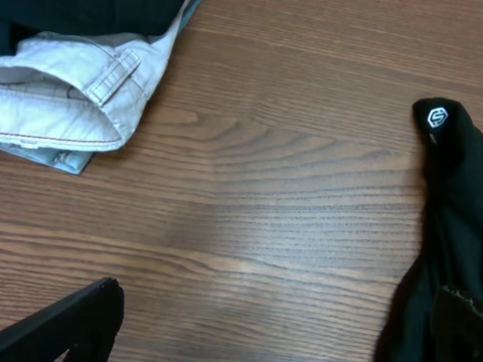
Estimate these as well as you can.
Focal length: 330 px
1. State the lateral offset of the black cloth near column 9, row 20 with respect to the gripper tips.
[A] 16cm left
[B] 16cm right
A
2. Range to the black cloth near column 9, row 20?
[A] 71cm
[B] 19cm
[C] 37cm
B
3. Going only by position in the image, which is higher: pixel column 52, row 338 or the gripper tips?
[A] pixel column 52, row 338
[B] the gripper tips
B
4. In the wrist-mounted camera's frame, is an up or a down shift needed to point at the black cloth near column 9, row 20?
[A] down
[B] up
B
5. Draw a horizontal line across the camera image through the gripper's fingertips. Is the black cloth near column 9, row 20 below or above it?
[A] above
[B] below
A
